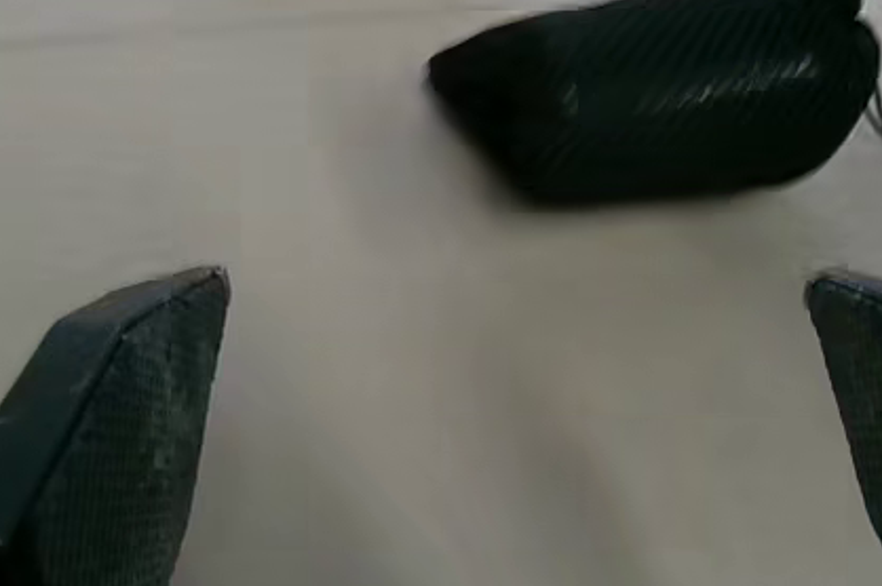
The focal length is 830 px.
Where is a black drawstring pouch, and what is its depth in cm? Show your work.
Pixel: (718, 83)
Edge pixels: (476, 143), (876, 47)
Span in the image = √((876 − 476)² + (143 − 47)²) = 411 px
Actual span ≈ 11.5 cm
Distance from the camera = focal length × actual span / span in the image = 830 × 11.5 / 411 = 23.2 cm
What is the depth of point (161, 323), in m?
0.080
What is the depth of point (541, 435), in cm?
16.1
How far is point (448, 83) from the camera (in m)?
0.231
